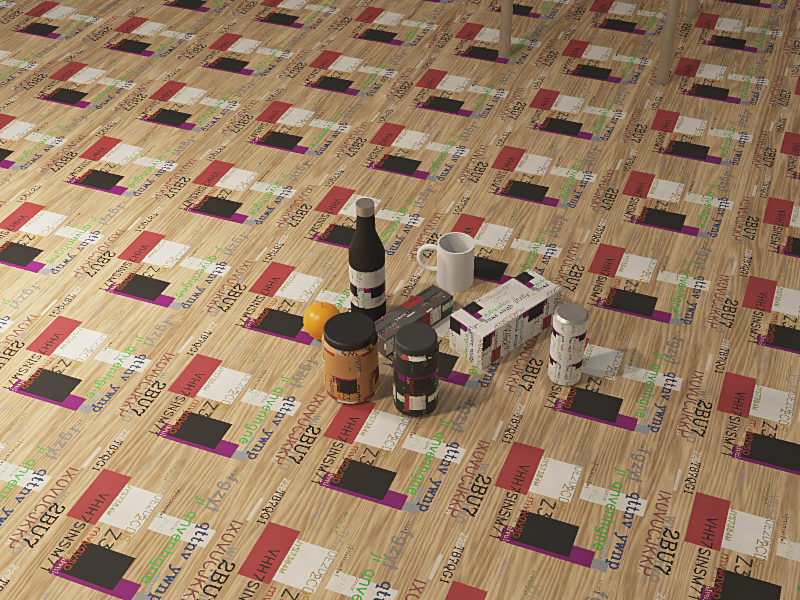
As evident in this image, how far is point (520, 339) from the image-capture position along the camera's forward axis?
1.806 m

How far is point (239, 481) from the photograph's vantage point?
1586 millimetres

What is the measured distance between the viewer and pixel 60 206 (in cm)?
214.5

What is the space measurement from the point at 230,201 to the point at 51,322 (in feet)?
1.481

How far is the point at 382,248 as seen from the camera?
1781 millimetres

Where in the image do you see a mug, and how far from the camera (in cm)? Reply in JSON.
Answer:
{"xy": [452, 261], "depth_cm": 188.6}

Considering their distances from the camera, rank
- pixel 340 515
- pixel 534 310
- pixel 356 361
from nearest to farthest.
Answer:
1. pixel 340 515
2. pixel 356 361
3. pixel 534 310

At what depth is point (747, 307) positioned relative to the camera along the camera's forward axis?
188.8 centimetres

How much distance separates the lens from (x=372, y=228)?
5.744ft

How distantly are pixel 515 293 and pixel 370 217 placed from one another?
0.906ft

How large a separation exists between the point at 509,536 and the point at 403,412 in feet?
0.900

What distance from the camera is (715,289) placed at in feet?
6.323

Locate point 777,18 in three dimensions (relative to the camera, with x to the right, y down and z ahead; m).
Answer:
(0.962, -0.718, 2.791)

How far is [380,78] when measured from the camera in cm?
255.2

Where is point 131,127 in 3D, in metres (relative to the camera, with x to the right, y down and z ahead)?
(-0.584, -0.375, 2.383)

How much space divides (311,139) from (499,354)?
30.91 inches

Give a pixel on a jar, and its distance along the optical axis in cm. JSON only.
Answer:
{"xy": [416, 369], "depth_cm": 161.7}

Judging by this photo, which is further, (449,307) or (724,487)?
(449,307)

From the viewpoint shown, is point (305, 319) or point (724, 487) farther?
point (305, 319)
